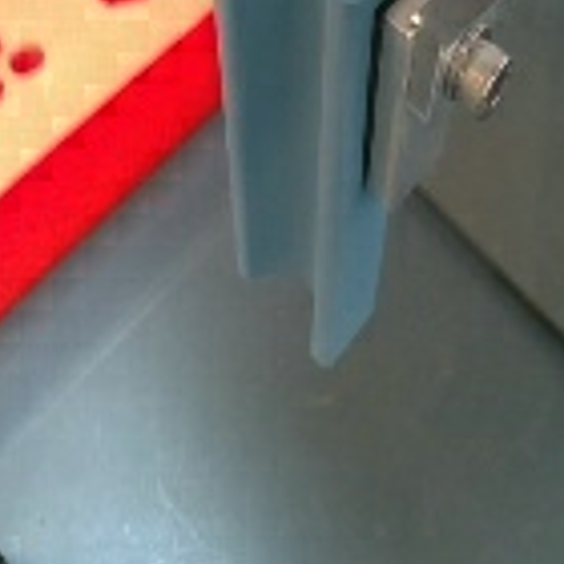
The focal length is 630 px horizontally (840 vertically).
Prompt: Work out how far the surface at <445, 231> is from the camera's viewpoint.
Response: 296mm

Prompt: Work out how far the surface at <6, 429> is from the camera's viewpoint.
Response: 254mm

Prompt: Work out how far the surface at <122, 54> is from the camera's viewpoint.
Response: 269mm

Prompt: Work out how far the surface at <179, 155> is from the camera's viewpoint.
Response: 311mm

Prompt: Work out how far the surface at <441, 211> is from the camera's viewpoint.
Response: 293mm

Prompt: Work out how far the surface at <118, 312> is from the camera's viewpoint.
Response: 275mm

